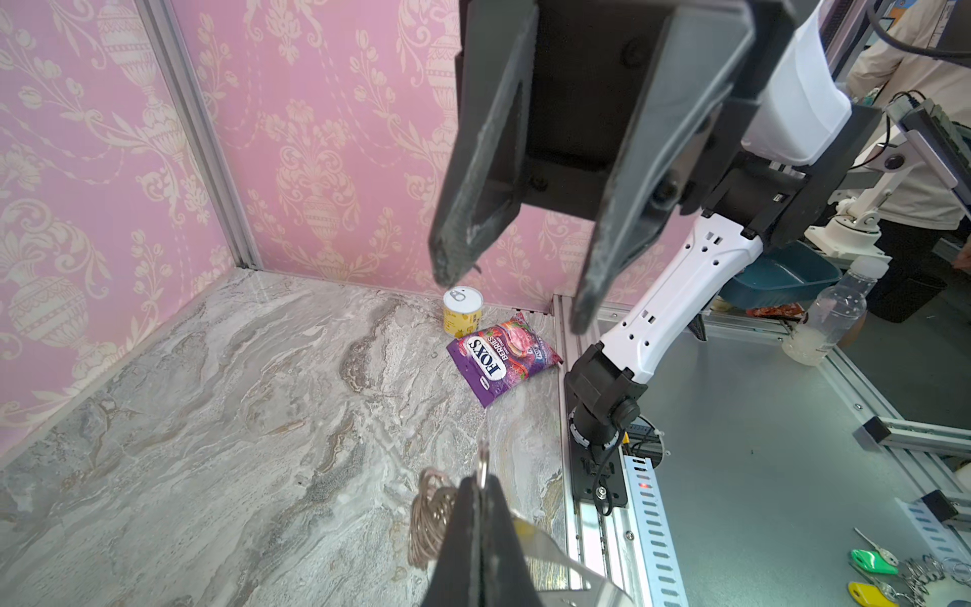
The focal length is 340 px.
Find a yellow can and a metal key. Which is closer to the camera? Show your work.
Yellow can: at (463, 300), depth ≈ 63.7 cm
Metal key: at (885, 553), depth ≈ 42.2 cm
Depths: 42.2 < 63.7
Closer to the camera: metal key
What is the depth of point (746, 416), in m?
0.56
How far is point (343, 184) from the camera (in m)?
0.69
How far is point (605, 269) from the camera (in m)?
0.07
